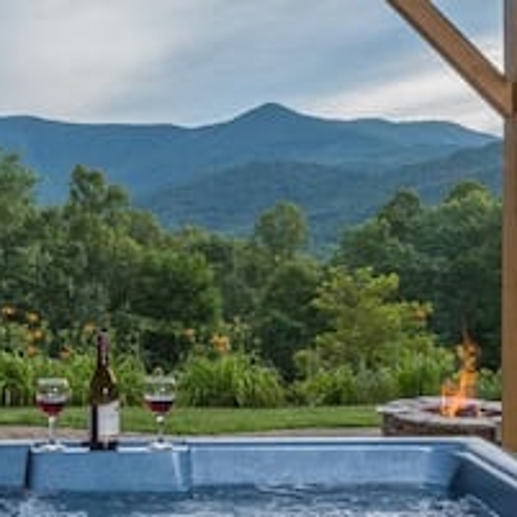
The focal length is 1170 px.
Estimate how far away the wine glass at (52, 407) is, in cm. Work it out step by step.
Edges: (53, 377), (53, 450)
Physical size ≈ 18.8 cm
Apparent size = 450 − 377 = 73 px
Distance from the camera = focal length × physical size / apparent size = 1170 × 18.8 / 73 = 301.3 cm
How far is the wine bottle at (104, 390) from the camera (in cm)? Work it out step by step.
Edges: (104, 330), (104, 449)
Physical size ≈ 31.7 cm
Apparent size = 449 − 330 = 119 px
Distance from the camera = focal length × physical size / apparent size = 1170 × 31.7 / 119 = 311.7 cm
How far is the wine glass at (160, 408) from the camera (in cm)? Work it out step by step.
Edges: (158, 369), (158, 449)
Physical size ≈ 20.7 cm
Apparent size = 449 − 369 = 80 px
Distance from the camera = focal length × physical size / apparent size = 1170 × 20.7 / 80 = 302.7 cm
